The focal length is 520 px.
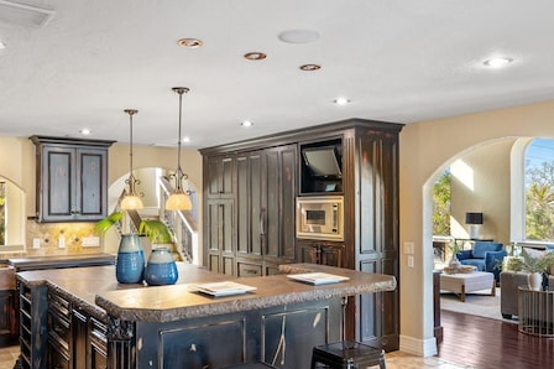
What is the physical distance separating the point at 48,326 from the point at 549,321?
551cm

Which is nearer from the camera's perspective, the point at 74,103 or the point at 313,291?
the point at 313,291

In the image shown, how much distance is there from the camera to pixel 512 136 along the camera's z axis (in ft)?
14.8

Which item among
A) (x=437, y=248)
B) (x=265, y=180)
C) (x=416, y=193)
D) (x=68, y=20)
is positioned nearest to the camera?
(x=68, y=20)

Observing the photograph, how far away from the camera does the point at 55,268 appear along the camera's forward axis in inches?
230

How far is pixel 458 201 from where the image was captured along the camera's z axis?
39.9 feet

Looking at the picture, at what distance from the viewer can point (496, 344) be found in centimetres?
567

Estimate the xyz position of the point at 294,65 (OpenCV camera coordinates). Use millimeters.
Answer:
(107, -721, 3198)

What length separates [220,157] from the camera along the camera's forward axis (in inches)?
289

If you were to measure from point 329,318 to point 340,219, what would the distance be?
2.13 m

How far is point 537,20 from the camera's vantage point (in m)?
2.50

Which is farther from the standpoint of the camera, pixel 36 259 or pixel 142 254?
pixel 36 259

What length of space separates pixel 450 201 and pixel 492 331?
6.37m

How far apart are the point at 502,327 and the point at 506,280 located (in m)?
0.71

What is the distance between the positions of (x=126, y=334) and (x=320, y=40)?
1.78m

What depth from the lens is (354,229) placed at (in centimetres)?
514

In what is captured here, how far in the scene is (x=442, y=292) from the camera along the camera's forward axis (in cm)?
876

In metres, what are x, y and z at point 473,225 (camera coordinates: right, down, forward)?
(4.31, 0.92, 11.51)

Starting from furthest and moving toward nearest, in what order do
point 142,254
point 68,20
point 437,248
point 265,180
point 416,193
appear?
point 437,248 > point 265,180 > point 416,193 > point 142,254 > point 68,20

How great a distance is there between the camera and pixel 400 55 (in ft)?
9.88

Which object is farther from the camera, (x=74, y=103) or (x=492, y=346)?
(x=492, y=346)

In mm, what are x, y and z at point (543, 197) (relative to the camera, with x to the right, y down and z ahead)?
(5529, 278, 10920)

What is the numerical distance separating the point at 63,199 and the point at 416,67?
15.1 ft
